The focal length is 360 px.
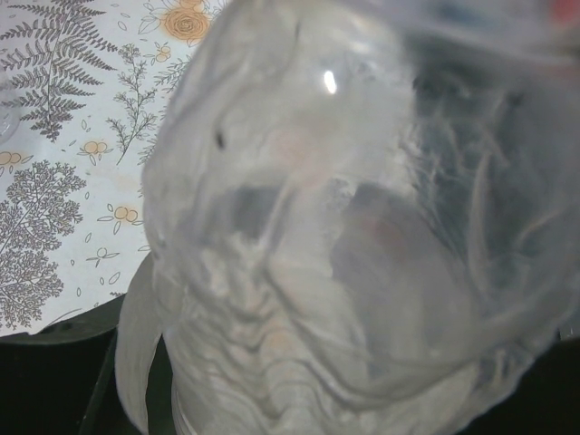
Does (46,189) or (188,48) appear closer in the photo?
(46,189)

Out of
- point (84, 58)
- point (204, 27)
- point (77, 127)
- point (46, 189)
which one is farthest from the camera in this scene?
point (204, 27)

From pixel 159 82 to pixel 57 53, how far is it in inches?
3.47

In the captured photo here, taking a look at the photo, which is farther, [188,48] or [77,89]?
[188,48]

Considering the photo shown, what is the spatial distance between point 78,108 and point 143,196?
0.095m

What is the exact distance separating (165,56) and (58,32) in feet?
0.303

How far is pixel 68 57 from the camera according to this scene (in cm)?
29.8

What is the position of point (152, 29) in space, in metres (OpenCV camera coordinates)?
(-0.120, -0.176, 0.324)

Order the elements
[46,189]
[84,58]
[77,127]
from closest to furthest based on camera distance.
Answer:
[46,189] < [77,127] < [84,58]

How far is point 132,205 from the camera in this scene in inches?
10.34

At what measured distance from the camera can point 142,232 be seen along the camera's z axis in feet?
0.844

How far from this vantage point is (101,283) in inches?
9.45

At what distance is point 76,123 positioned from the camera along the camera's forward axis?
0.278 metres

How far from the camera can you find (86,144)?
0.273 m

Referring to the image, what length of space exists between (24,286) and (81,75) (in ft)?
0.579

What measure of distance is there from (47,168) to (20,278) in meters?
0.083

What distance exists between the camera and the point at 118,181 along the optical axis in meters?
0.267

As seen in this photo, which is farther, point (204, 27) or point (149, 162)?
point (204, 27)

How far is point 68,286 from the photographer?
236mm

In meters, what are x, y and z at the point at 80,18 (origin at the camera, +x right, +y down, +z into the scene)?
(-0.182, -0.181, 0.315)

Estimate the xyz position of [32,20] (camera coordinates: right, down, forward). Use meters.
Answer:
(-0.218, -0.174, 0.305)

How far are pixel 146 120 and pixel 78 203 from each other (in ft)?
0.279

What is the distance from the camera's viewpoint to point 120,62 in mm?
306
